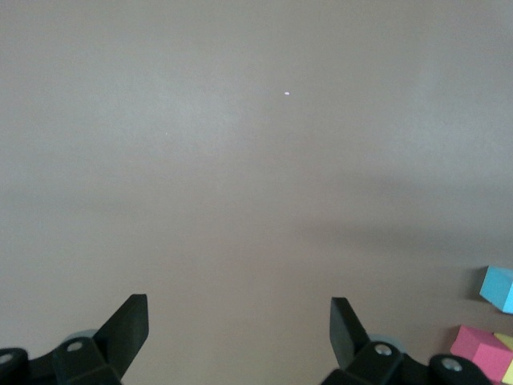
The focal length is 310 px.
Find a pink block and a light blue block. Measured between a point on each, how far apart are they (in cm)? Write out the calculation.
Pink block: at (478, 345), depth ≈ 54.6 cm
Light blue block: at (498, 285), depth ≈ 54.6 cm
Difference across the image ≈ 11.2 cm
Depth difference = 54.6 − 54.6 = 0.0 cm
Distance = √(difference across the image² + depth difference²) = √(11.2² + 0.0²) = 11.2 cm
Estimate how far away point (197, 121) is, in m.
0.574
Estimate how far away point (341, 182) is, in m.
0.572
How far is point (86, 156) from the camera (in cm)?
60.1
